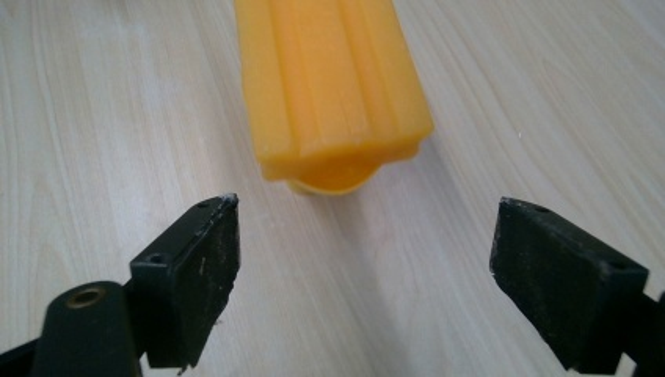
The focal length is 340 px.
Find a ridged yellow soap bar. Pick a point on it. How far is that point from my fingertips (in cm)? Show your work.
Where the fingertips would meet: pixel (358, 208), depth: about 11.2 cm
Ridged yellow soap bar: pixel (341, 118), depth: about 13.8 cm
Forward = object depth - fingertip depth = 13.8 - 11.2 = 2.6 cm
Right of the fingertips: about -0.5 cm
Down from the fingertips: about -3.5 cm
Total distance = sqrt(forward^2 + right^2 + down^2) = sqrt(2.6^2 + (-0.5)^2 + (-3.5)^2) = 4.4 cm
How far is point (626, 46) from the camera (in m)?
0.262
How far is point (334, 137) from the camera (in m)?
0.135
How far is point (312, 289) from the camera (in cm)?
19.5
